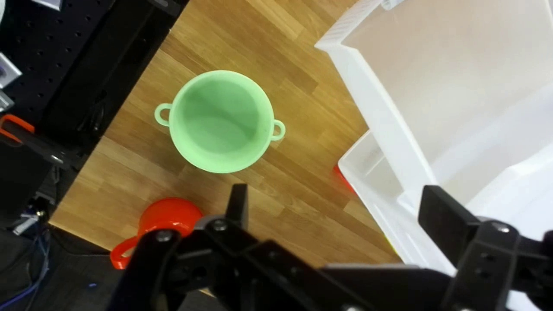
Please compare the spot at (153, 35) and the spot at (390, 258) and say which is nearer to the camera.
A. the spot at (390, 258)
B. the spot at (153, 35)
B. the spot at (153, 35)
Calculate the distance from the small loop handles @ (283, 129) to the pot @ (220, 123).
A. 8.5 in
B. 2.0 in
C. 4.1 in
C. 4.1 in
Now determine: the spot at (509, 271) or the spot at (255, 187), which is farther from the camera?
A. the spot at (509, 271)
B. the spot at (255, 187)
B. the spot at (255, 187)
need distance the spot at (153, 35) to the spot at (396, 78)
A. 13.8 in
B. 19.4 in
A. 13.8 in
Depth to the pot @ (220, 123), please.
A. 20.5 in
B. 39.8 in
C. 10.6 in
A. 20.5 in
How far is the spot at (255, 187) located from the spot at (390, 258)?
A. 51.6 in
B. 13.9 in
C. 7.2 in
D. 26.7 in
B. 13.9 in
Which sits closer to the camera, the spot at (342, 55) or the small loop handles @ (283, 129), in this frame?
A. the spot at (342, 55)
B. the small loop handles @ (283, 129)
A. the spot at (342, 55)
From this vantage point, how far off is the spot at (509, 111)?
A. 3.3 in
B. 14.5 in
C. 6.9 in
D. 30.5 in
B. 14.5 in
